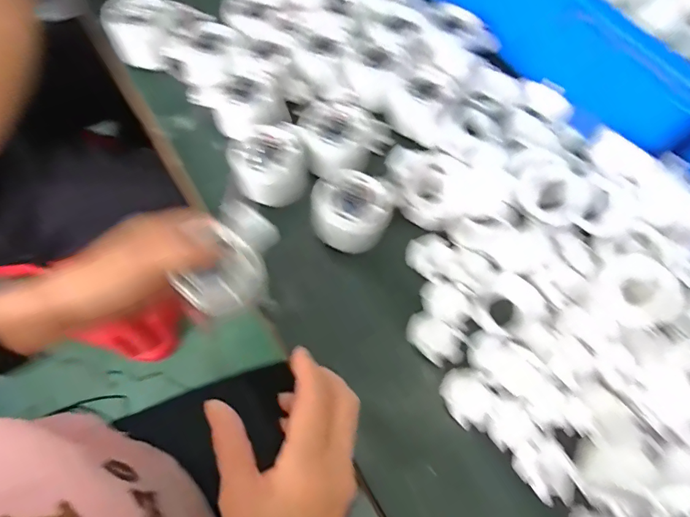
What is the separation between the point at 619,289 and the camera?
0.357m

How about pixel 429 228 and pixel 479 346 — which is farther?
pixel 429 228

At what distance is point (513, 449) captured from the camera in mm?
342

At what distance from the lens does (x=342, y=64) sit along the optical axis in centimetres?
46.0

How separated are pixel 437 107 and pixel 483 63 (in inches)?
3.26

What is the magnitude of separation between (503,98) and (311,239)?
271 mm

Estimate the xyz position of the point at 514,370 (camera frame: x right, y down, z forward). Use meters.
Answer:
(0.142, 0.094, 0.367)

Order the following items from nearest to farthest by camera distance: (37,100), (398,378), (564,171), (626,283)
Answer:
(626,283)
(564,171)
(398,378)
(37,100)

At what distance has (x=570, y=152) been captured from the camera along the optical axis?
1.526ft

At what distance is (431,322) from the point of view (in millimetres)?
379

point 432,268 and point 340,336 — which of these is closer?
point 432,268

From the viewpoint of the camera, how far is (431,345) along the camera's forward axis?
14.58 inches

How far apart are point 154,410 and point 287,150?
364 mm

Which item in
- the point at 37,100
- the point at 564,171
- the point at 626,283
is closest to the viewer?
the point at 626,283

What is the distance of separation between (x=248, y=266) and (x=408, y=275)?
0.184 meters

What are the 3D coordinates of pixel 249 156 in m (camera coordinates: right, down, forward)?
(-0.086, -0.092, 0.396)

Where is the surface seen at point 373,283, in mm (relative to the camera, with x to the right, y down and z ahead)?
(29, 25, 445)

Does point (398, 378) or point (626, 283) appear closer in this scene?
point (626, 283)

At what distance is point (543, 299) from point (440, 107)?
0.697ft

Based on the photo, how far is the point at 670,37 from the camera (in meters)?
0.510

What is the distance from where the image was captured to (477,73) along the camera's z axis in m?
0.469

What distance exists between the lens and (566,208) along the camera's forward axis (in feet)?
1.310

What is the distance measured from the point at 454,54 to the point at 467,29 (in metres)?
0.051
